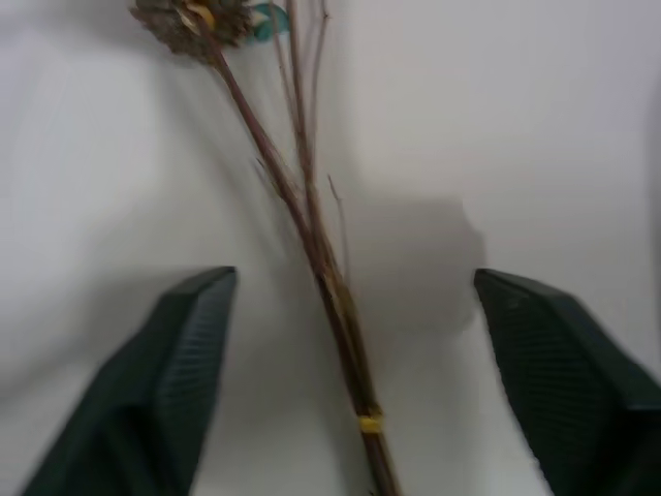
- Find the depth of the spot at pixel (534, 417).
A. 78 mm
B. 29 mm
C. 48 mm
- A
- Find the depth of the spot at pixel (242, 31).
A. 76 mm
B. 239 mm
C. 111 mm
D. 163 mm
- C
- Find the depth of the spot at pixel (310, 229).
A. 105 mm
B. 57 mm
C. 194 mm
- A
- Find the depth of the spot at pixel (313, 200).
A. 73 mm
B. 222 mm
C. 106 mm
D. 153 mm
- C
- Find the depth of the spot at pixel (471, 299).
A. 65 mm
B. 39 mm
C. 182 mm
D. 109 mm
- D
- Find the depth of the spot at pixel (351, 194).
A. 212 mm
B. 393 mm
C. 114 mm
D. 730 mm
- C
